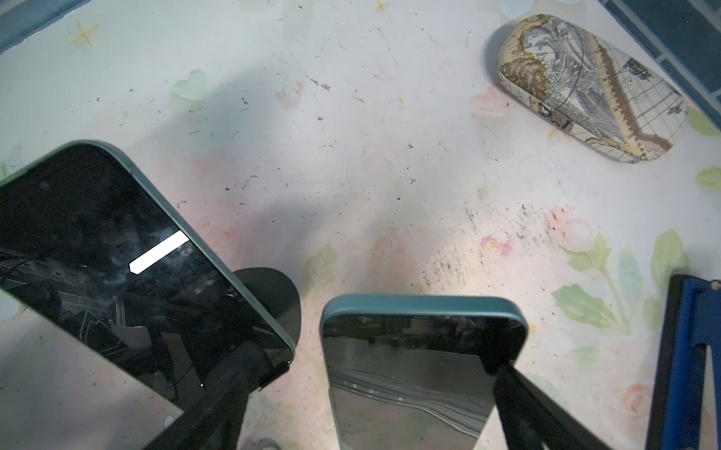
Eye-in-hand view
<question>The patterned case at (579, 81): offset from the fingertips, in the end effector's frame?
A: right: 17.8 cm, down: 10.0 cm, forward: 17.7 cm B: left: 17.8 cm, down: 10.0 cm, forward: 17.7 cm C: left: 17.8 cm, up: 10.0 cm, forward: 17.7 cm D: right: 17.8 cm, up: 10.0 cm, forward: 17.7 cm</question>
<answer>D</answer>
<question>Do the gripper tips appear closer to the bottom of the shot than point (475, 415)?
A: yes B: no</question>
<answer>B</answer>
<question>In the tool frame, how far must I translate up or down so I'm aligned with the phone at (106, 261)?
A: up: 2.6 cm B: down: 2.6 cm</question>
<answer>A</answer>
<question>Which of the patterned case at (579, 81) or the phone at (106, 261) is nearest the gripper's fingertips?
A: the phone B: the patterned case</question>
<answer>A</answer>
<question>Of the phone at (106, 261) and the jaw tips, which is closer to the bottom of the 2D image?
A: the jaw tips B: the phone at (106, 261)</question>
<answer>A</answer>
